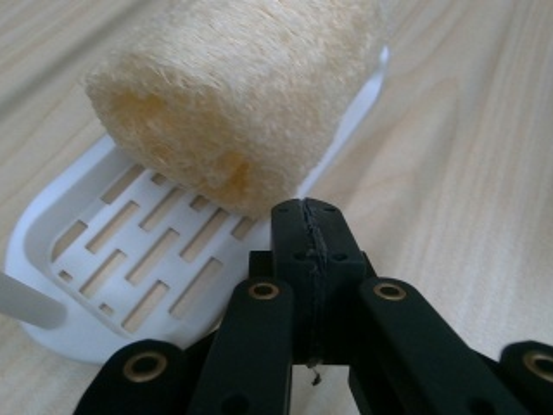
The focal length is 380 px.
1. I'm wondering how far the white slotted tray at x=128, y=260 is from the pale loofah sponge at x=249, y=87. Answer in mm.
70
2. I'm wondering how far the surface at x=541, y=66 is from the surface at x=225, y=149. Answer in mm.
167
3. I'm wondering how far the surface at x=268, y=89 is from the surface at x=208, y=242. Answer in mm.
57
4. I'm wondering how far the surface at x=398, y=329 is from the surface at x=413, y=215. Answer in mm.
84
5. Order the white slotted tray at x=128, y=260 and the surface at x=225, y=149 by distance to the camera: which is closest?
surface at x=225, y=149
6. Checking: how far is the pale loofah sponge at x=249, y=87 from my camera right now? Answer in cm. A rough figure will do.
9
